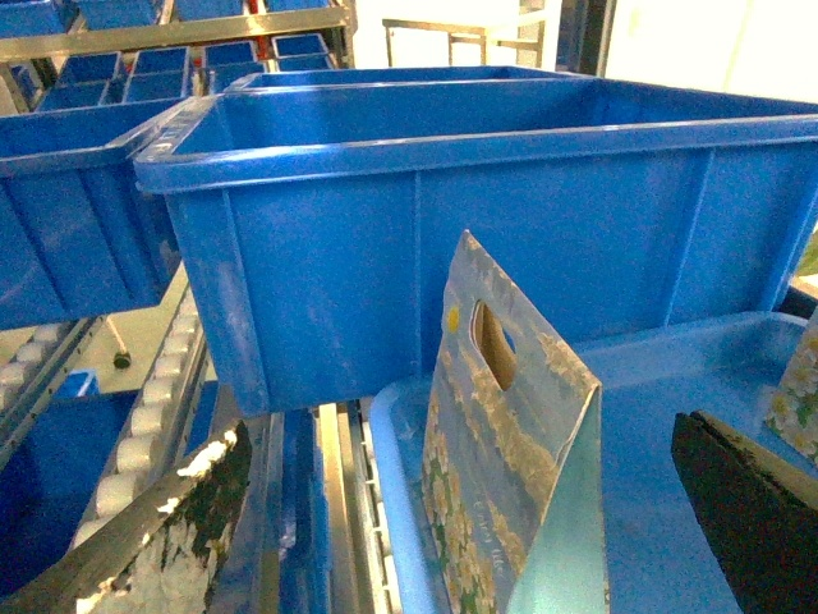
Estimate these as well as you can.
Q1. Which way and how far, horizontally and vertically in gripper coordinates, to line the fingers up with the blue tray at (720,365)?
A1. Shift 22cm to the right and 16cm down.

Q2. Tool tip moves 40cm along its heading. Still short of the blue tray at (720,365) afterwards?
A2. no

